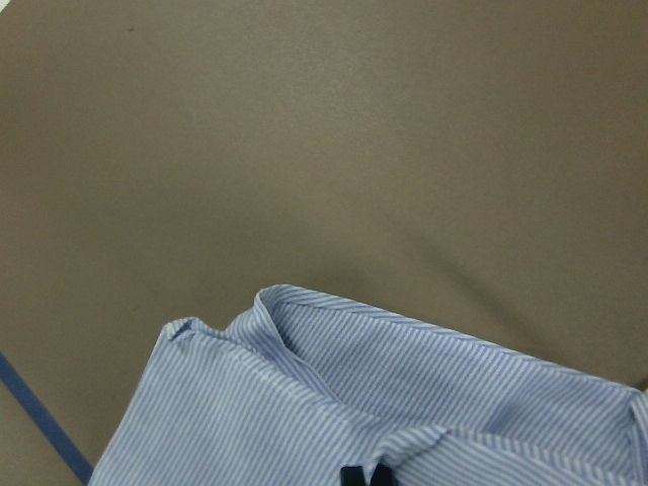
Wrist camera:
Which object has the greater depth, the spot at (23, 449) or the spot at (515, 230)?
The spot at (23, 449).
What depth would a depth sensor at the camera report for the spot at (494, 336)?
About 19.7 cm.
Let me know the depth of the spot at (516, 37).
About 21.0 cm.
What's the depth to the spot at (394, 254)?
About 20.9 cm.
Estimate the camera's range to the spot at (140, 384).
About 20.7 cm.
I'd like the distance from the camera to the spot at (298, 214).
About 22.1 cm.
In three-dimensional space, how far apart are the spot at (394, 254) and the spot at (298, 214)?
About 4.9 cm.
